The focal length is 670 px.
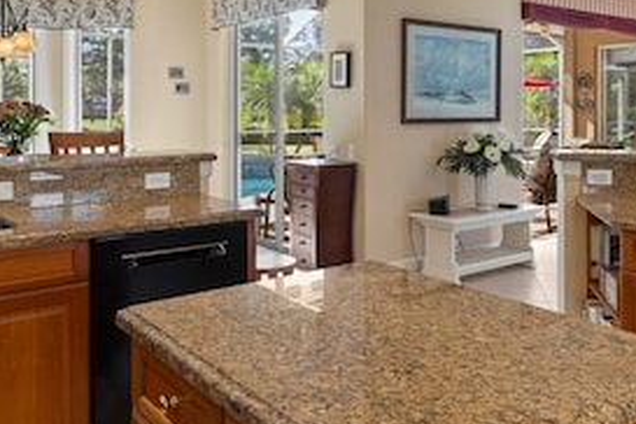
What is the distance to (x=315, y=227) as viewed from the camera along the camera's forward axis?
4677mm

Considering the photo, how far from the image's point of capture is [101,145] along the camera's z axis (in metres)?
4.09

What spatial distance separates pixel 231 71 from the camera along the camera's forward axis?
6.29 m

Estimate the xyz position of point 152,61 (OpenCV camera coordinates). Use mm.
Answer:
(-1535, -1447, 6365)

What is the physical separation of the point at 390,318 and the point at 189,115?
5.43 m

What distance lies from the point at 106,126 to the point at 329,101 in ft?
9.28

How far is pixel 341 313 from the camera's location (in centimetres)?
139

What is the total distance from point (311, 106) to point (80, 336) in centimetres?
362

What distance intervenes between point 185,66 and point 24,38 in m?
1.72

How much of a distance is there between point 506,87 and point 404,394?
15.8 ft

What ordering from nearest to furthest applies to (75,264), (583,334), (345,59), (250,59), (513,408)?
(513,408) → (583,334) → (75,264) → (345,59) → (250,59)

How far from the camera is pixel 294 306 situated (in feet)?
4.74

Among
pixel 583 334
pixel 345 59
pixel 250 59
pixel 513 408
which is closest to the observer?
pixel 513 408

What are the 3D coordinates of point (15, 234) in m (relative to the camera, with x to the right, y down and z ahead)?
(-0.98, 0.05, 2.36)

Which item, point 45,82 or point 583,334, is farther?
point 45,82

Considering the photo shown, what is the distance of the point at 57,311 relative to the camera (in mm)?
2437

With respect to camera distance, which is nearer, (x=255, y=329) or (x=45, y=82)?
(x=255, y=329)

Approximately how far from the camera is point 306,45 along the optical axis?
5614mm

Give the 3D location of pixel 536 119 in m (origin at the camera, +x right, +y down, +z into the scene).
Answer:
(3.20, -1.35, 9.35)

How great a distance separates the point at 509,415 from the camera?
0.92m

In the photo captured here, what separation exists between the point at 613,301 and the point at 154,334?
2129mm

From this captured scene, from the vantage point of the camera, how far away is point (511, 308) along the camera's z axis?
1410 millimetres
